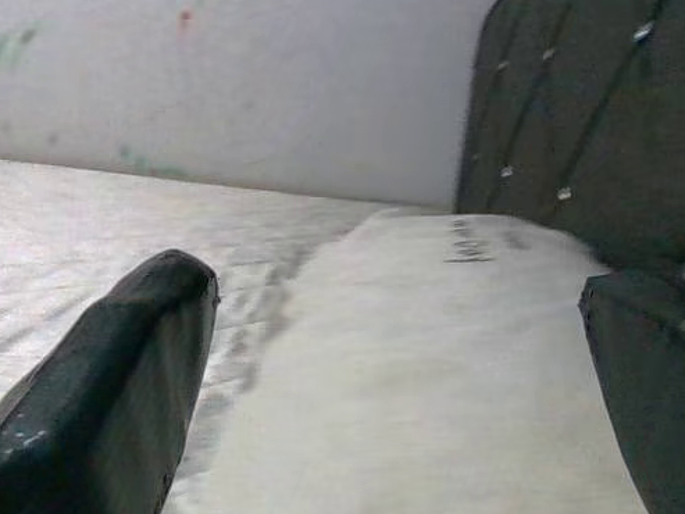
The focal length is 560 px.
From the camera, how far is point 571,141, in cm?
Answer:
69.2 cm.
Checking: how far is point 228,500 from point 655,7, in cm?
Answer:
56.4 cm.
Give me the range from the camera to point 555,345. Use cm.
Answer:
28.6 cm.
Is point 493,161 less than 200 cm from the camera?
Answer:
Yep.
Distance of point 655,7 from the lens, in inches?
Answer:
21.0 in.
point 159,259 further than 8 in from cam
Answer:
Nope.
